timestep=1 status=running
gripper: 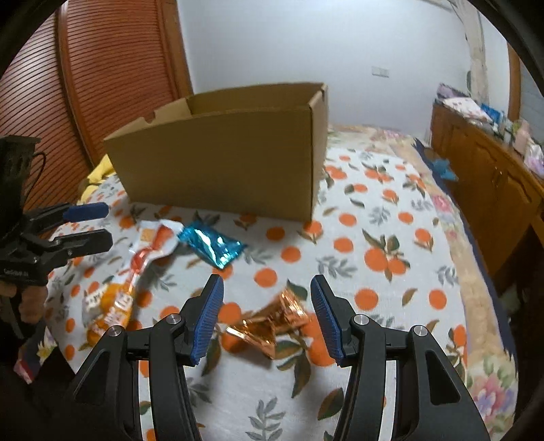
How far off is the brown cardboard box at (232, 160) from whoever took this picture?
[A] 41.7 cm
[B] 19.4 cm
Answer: B
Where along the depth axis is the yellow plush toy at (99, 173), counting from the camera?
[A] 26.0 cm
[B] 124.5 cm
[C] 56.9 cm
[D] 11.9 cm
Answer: C
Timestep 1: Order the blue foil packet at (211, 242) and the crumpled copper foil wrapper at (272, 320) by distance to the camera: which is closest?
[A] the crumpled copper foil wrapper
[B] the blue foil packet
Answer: A
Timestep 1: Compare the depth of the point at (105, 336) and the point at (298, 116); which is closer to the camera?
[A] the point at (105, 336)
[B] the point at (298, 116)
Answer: A
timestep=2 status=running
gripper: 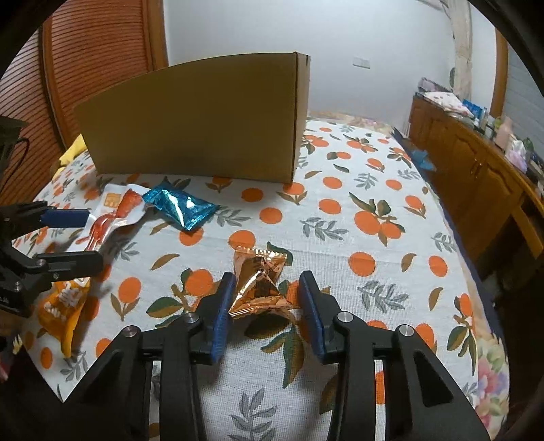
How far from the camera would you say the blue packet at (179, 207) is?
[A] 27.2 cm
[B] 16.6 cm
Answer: B
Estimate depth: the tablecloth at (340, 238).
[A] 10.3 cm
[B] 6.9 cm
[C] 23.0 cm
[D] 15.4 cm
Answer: D
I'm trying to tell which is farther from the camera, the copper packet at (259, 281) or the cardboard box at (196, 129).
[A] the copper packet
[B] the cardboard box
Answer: B
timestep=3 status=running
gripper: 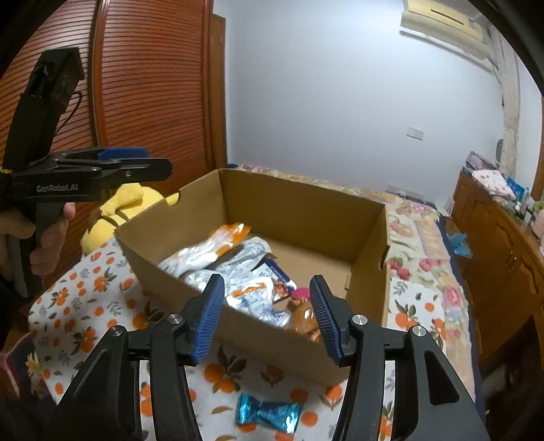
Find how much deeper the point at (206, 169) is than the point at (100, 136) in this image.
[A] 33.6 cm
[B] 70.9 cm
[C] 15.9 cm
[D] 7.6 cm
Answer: B
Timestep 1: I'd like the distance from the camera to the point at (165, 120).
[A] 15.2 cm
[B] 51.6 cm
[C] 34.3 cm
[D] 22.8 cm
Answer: C
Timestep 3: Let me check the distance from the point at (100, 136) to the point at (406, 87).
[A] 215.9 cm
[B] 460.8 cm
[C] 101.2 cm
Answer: A
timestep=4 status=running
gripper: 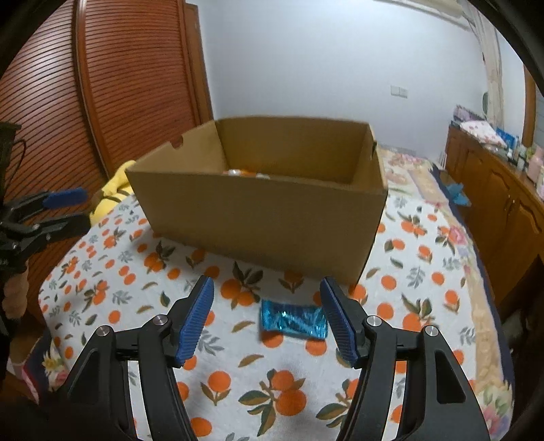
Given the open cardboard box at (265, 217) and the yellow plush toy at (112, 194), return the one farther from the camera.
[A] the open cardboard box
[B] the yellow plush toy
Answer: B
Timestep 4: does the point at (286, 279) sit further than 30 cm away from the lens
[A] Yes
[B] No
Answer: B
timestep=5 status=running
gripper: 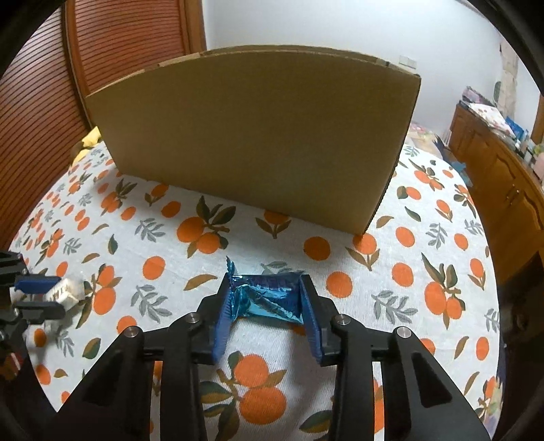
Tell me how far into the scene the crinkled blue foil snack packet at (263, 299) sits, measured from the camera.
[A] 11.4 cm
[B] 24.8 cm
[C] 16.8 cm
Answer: A
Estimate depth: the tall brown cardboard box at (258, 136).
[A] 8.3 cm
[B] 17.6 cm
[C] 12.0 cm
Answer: C
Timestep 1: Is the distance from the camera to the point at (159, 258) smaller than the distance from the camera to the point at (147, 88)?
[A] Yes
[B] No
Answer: A
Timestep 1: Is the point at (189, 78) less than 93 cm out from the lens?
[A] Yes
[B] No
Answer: B
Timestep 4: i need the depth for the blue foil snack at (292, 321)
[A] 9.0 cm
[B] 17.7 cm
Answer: B
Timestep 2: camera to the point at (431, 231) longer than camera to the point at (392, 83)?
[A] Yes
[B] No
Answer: B
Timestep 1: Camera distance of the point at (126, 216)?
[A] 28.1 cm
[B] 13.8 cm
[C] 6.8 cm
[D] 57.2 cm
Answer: A
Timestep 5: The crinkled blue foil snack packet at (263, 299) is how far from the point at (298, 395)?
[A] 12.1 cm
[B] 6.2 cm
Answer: B
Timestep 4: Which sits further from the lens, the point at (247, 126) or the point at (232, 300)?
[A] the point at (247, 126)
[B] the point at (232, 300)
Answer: A
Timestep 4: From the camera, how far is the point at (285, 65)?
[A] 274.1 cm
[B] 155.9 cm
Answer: B
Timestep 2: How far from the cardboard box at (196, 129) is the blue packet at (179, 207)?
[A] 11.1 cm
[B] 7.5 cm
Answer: B
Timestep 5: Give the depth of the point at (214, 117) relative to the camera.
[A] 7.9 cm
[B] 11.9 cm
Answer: B
